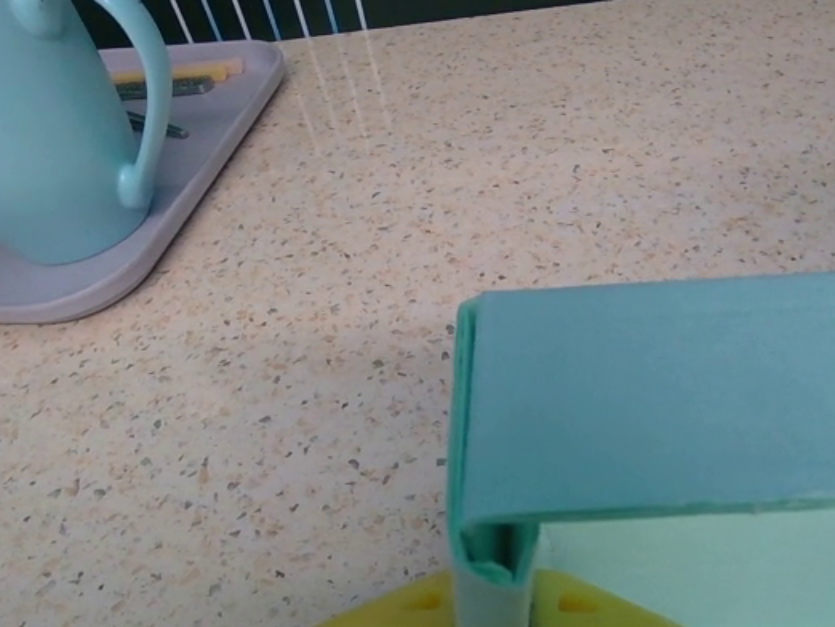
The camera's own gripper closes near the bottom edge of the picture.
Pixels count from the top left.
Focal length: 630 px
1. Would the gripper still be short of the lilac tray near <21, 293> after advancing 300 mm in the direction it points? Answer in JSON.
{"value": false}
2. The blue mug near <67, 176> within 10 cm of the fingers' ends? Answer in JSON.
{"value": false}
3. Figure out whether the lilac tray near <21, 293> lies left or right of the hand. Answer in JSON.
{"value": "left"}
